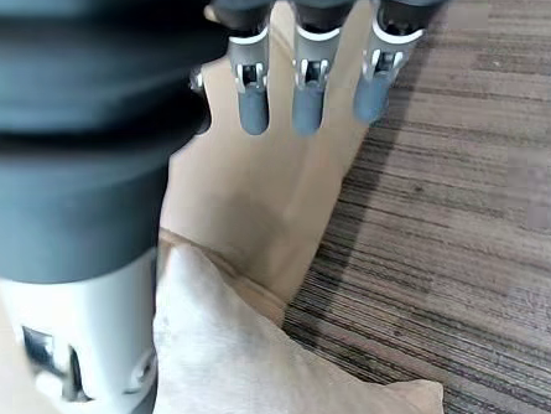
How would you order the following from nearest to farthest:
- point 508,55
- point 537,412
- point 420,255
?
point 537,412 < point 420,255 < point 508,55

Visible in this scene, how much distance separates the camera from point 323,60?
0.519 ft

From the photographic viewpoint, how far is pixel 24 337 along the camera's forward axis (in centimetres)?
7.4

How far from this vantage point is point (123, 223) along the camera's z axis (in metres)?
0.066

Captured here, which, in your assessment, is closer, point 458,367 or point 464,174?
point 458,367

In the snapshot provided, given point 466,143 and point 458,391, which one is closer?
point 458,391

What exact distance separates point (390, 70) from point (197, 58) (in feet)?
0.391

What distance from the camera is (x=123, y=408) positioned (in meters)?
0.087

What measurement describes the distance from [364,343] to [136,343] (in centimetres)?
46.3

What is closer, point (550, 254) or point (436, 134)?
point (550, 254)

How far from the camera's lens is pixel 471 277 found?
50.6 cm

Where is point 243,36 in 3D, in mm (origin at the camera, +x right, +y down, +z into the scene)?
(-11, -55, 126)

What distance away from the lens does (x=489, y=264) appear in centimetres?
50.8

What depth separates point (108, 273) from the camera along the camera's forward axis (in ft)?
0.229

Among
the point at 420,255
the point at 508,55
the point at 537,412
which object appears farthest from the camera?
the point at 508,55

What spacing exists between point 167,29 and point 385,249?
0.522 metres

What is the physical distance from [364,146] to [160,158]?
1.897 feet

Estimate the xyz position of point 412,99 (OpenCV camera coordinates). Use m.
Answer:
(0.209, -0.164, 0.628)

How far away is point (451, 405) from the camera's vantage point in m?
0.457

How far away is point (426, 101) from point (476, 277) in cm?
27.1

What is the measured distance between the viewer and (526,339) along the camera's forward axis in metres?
0.469

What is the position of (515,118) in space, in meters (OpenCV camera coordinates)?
(0.325, -0.121, 0.573)

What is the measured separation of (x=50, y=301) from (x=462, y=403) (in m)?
0.500
